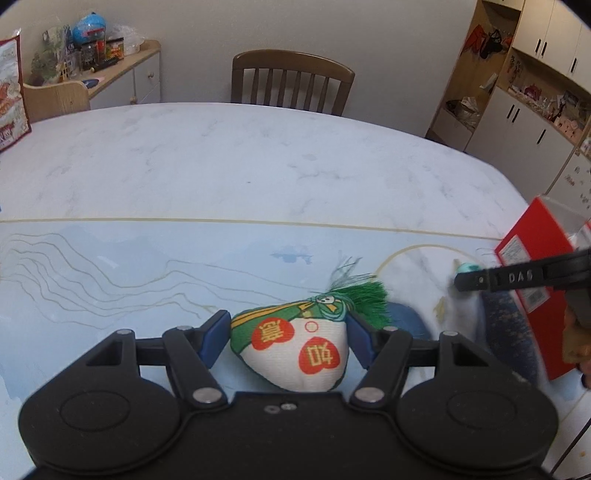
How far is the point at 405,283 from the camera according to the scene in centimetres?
25.1

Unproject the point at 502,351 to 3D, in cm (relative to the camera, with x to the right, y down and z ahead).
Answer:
(22.7, 10.6, 21.4)

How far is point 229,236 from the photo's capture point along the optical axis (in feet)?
0.821

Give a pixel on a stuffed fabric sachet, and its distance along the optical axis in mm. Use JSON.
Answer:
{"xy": [295, 354], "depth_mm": 127}

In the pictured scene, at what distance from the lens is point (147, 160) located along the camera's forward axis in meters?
0.307

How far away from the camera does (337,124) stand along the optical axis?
460 mm

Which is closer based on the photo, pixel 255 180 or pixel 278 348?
pixel 278 348

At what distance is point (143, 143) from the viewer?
33.0 cm

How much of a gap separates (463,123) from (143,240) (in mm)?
3018

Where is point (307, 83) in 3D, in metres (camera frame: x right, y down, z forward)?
(0.067, -0.662, 0.938)

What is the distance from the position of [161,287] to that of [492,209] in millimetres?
519

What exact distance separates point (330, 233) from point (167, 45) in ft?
3.485

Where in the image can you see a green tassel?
(365, 299)

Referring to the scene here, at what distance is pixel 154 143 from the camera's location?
335mm

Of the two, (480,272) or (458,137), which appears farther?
(458,137)

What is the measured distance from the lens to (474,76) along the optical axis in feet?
6.386

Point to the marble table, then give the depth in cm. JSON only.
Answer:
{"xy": [258, 158], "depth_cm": 34.2}

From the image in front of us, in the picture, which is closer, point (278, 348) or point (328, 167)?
point (278, 348)

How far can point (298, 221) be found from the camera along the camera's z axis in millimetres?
279

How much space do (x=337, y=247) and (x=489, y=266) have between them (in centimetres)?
22.2
